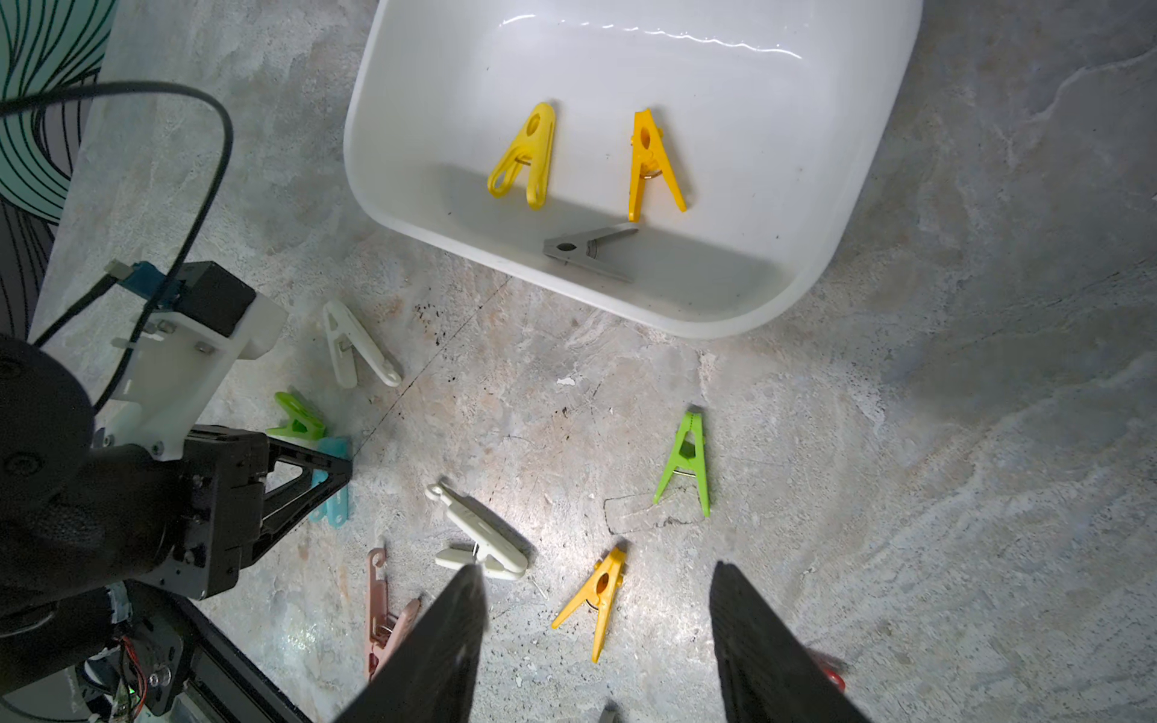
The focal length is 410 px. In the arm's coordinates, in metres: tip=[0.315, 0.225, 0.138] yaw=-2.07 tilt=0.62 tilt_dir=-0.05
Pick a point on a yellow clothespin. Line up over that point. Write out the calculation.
Yellow clothespin: pixel (528, 152)
Spot straight below the gripper: (660, 482)
Gap right in the picture ≈ -0.079 m
Gap up in the picture ≈ 0.178 m
Picture right, in the arm's axes = (cos(yaw), sin(yaw)) = (cos(-2.07), sin(-2.07)) = (-0.479, -0.878)
Picture up, in the arm's axes = (-sin(yaw), cos(yaw)) = (0.878, -0.479)
Move = gap right * picture right + gap up * picture up = -0.079 * (-0.479, -0.878) + 0.178 * (0.878, -0.479) = (0.194, -0.016) m
Goal = tip + move = (0.315, 0.225) + (0.194, -0.016) = (0.509, 0.209) m
Length of the move = sqrt(0.194^2 + (-0.016)^2) = 0.195 m
Lined up already (within 0.02 m)? 0.195 >= 0.02, so no
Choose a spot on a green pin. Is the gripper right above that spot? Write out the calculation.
Green pin: pixel (684, 463)
Spot straight below the gripper: (660, 482)
Gap right in the picture ≈ 0.012 m
Gap up in the picture ≈ 0.010 m
Picture right, in the arm's axes = (cos(yaw), sin(yaw)) = (cos(-2.07), sin(-2.07)) = (-0.479, -0.878)
Picture up, in the arm's axes = (-sin(yaw), cos(yaw)) = (0.878, -0.479)
Move = gap right * picture right + gap up * picture up = 0.012 * (-0.479, -0.878) + 0.010 * (0.878, -0.479) = (0.003, -0.015) m
Goal = tip + move = (0.315, 0.225) + (0.003, -0.015) = (0.318, 0.210) m
Length of the move = sqrt(0.003^2 + (-0.015)^2) = 0.015 m
Lined up (within 0.02 m)? 0.015 < 0.02, so yes
